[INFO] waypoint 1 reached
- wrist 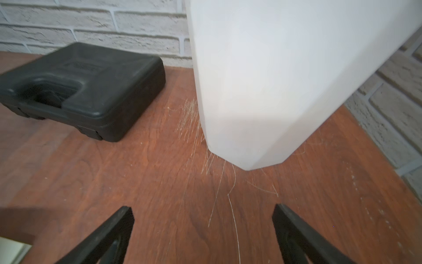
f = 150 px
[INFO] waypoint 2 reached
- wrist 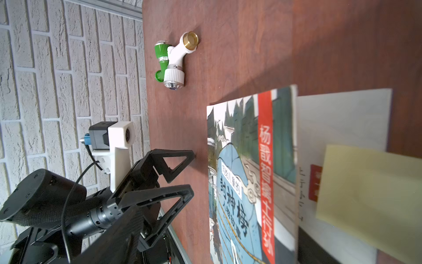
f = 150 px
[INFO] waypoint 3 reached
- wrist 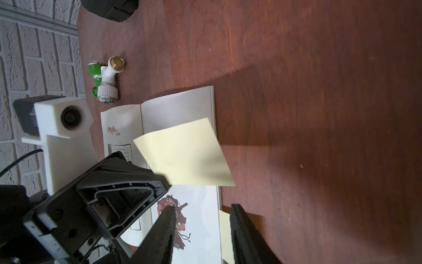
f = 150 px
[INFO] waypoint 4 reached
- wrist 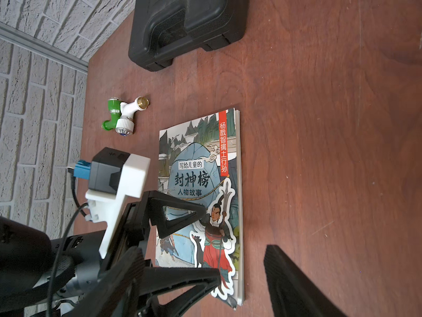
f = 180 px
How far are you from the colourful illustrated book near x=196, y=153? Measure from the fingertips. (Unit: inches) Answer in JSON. {"estimate_in": 8.1}
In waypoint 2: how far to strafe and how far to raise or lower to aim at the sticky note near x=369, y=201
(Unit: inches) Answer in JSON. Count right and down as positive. {"right_in": 3.7, "down_in": -0.6}
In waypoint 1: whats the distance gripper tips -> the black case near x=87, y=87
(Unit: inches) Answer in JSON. {"estimate_in": 10.0}
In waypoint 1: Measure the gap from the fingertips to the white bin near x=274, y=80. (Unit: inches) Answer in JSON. {"estimate_in": 3.9}
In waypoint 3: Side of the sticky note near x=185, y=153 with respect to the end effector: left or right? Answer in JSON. {"estimate": "left"}
